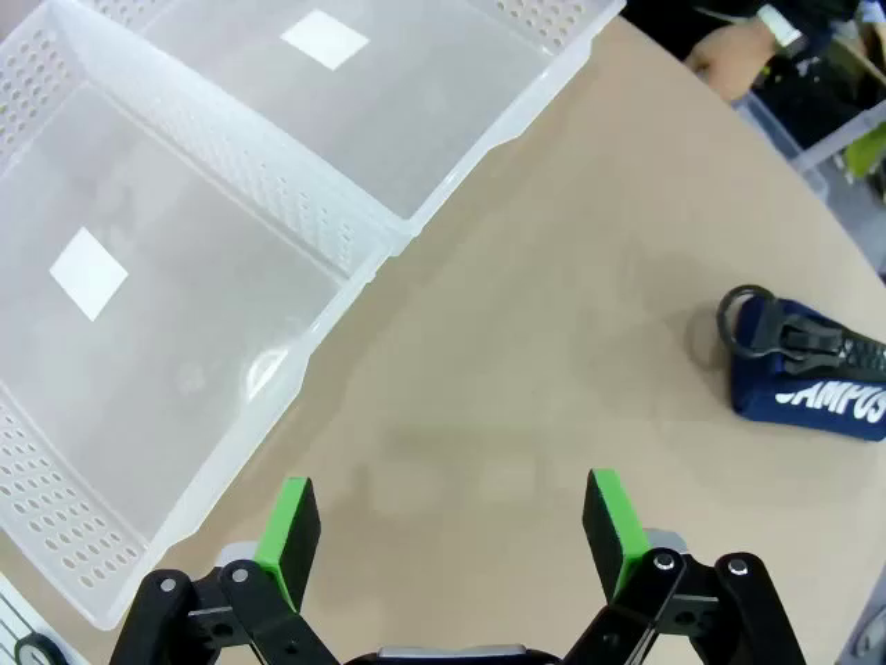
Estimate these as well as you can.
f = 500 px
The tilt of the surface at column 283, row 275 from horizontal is 1 deg.
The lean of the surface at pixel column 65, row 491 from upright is 7 deg.
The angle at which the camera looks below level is 77 deg.
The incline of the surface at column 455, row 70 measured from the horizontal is 2 deg.
